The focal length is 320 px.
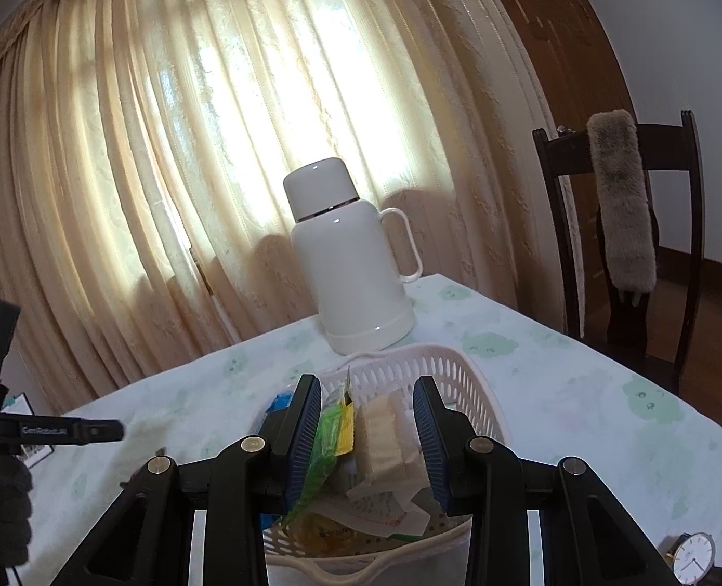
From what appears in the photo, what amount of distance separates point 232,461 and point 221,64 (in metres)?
1.082

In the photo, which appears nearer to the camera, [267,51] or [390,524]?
[390,524]

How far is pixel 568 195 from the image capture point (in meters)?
1.008

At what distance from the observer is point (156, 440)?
35.3 cm

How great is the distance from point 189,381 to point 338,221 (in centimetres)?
38.0

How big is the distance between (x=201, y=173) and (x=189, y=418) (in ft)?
2.261

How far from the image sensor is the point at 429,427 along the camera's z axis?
3.66 inches

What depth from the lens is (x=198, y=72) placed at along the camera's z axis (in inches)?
28.98

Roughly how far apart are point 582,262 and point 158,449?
4.838 feet

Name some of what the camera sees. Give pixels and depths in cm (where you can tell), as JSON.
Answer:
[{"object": "basket", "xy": [364, 572], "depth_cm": 8.8}, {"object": "dark chair", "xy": [668, 148]}, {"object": "wristwatch", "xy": [694, 559]}, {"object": "white thermos jug", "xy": [353, 270], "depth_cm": 38.7}]

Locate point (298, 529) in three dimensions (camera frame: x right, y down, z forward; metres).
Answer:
(-0.039, 0.145, 0.155)

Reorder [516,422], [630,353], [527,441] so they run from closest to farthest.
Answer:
[527,441]
[516,422]
[630,353]

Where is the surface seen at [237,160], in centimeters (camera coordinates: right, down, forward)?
(-37.1, -39.8, 85.3)

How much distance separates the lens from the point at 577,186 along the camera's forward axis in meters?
1.097

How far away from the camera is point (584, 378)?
223 millimetres

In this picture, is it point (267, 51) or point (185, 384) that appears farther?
point (267, 51)

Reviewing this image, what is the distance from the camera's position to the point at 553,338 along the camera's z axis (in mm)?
294

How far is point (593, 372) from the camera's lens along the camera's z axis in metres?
0.223
